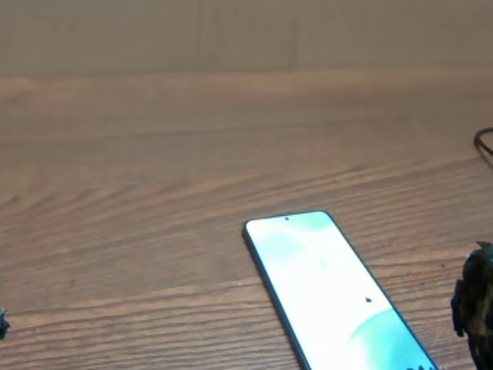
The phone near (349, 333) is how far from the camera? Give it in centimetres. -> 28.0 cm.
So is the phone near (349, 333) left of the fingers, or right of them? -> Right.
In the gripper frame, where vertically is the phone near (349, 333) compared with the gripper's line of pointing? Give it in centimetres. -> Down by 16.8 cm.
